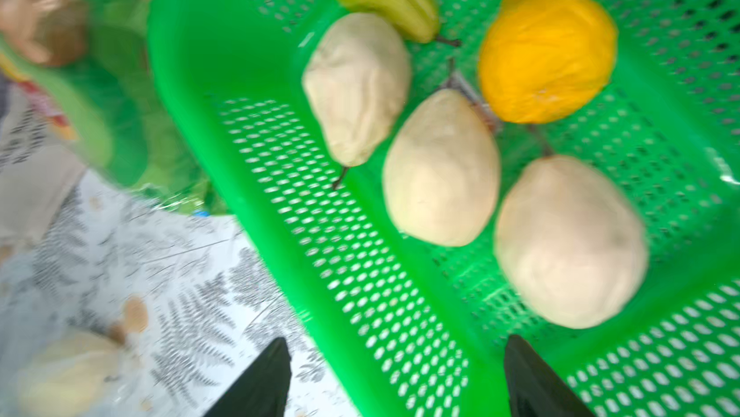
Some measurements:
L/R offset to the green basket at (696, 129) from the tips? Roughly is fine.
right by 0.18 metres

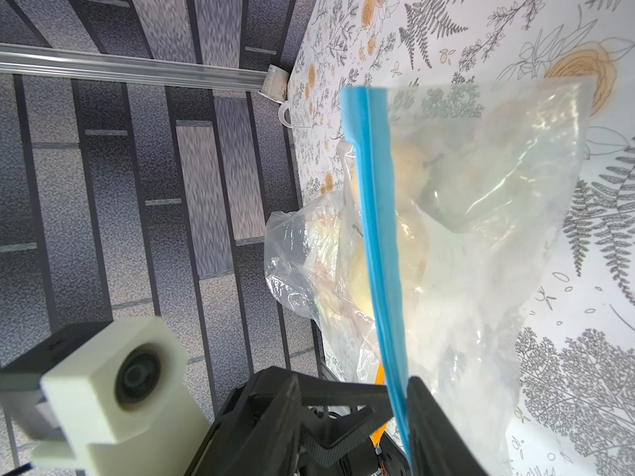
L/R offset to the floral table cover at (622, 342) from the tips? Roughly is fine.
right by 0.16 metres

